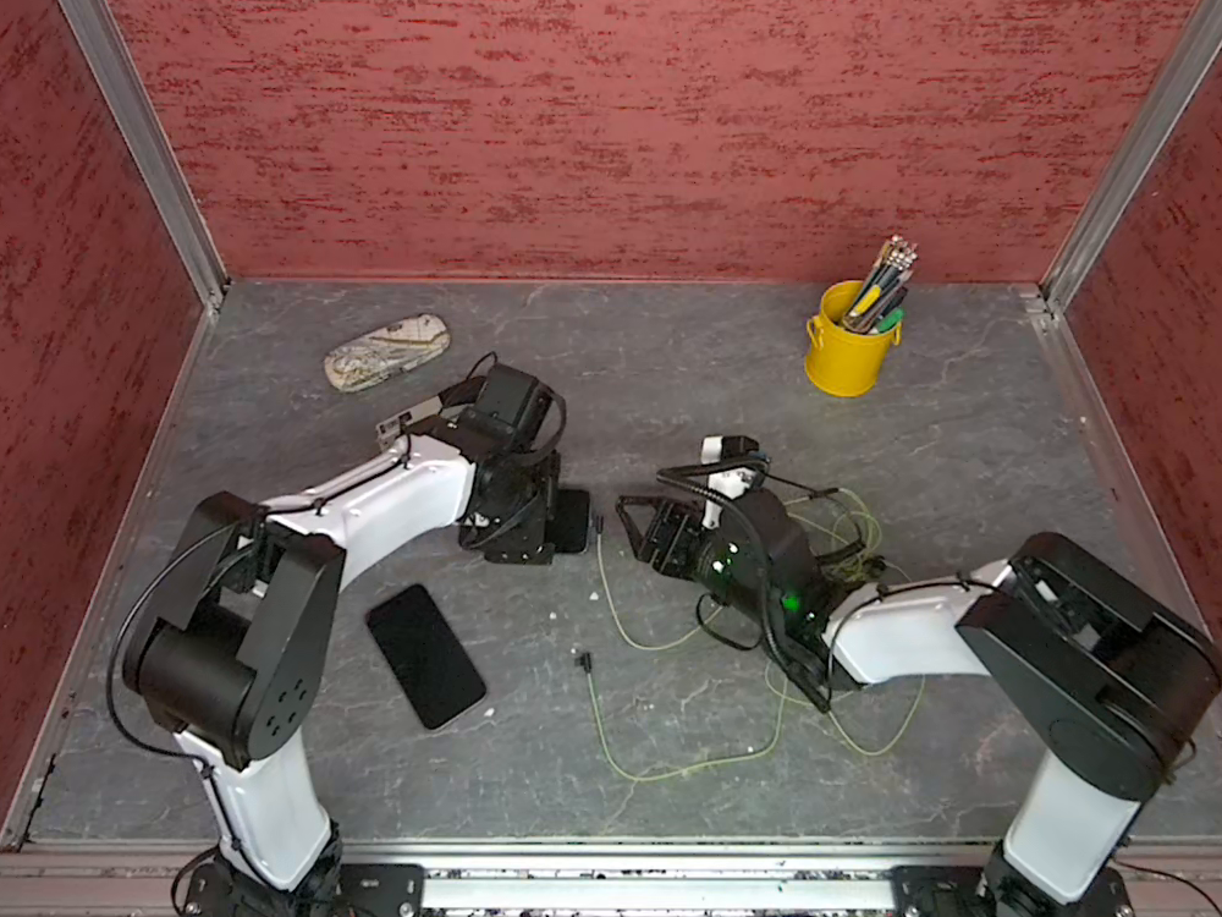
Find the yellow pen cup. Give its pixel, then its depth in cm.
(845, 362), 109.5 cm
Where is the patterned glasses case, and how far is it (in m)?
(402, 344), 1.131 m
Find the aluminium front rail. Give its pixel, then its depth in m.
(6, 913), 0.768 m
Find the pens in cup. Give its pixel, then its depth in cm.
(879, 305), 105.0 cm
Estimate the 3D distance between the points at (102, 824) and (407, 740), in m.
0.278
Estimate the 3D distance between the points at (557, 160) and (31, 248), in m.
0.579
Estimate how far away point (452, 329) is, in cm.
118.2
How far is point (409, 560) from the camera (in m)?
0.972
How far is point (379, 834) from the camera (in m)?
0.799
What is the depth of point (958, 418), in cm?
110.4
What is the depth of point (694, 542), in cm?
82.7
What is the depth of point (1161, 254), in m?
1.070
